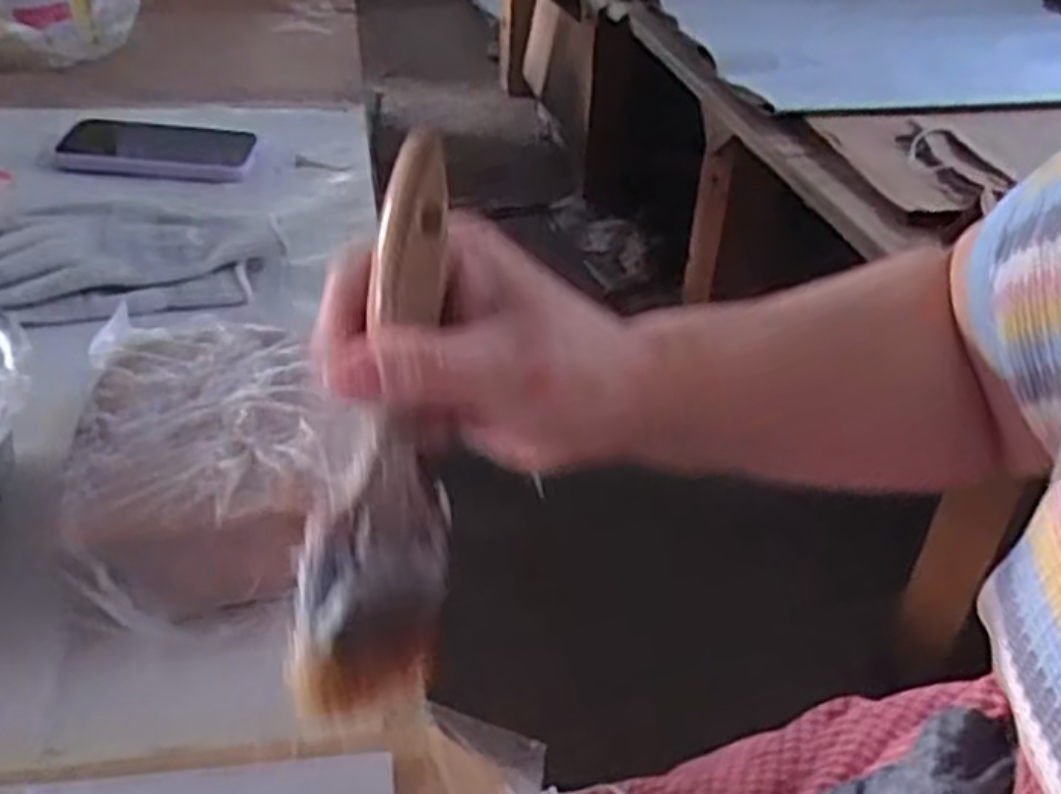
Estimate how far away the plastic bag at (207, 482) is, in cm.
47.3
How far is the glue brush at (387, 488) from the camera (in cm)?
30.1
